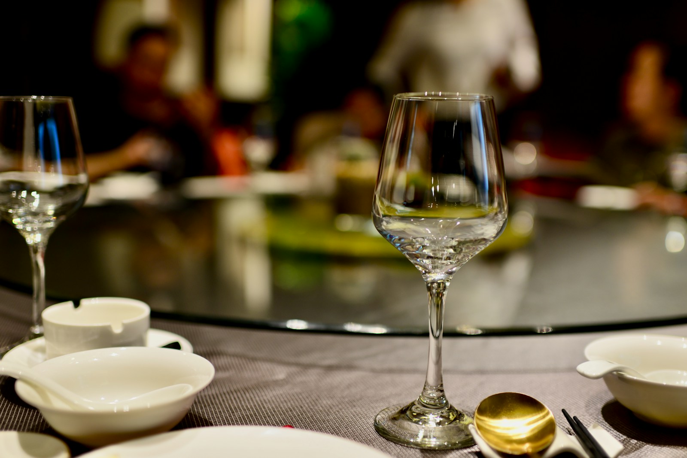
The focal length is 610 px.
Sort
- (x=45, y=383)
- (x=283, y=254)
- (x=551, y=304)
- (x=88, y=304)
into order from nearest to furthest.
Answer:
(x=45, y=383) → (x=88, y=304) → (x=551, y=304) → (x=283, y=254)

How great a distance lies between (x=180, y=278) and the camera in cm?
126

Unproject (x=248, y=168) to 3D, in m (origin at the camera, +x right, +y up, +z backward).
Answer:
(-0.66, 0.42, -4.24)

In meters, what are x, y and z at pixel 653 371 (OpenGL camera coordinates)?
(0.33, -0.15, -0.65)

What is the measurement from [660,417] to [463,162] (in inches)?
11.8

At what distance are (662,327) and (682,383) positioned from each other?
1.28 ft

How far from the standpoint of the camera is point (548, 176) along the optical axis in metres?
3.96

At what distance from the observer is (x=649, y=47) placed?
4789 millimetres

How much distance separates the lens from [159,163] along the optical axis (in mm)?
2574

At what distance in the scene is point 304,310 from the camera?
1062 millimetres

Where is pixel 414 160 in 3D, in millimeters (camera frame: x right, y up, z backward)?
(67, 65, -581)

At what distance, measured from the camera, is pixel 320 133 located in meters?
5.39

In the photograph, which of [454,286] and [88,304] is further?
[454,286]

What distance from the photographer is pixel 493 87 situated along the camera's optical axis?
310 cm

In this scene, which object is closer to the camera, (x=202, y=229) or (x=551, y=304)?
(x=551, y=304)

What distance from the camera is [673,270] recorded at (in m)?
1.47

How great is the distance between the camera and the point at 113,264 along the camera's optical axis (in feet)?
4.42

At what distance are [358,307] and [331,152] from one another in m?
1.43

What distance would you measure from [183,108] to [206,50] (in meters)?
3.46

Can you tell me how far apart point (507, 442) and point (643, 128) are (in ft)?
12.4

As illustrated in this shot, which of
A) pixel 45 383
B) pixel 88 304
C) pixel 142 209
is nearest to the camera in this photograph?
pixel 45 383

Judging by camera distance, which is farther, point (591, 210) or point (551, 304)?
point (591, 210)

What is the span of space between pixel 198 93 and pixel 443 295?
4.80 metres
